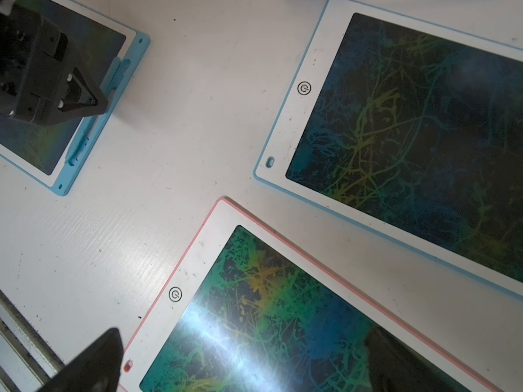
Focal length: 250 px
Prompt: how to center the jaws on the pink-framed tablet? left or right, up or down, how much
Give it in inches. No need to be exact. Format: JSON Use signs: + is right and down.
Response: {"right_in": 0, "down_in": 4}

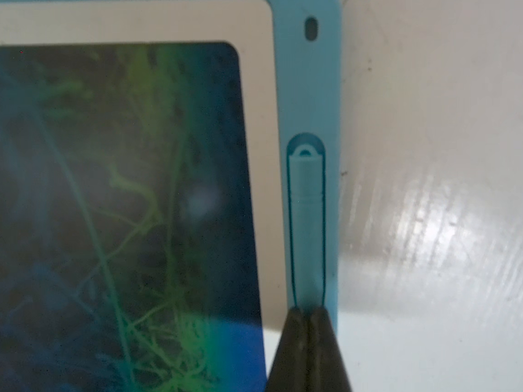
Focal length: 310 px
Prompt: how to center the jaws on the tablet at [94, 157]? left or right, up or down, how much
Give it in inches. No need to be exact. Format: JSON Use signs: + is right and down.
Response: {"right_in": -2, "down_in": -2}

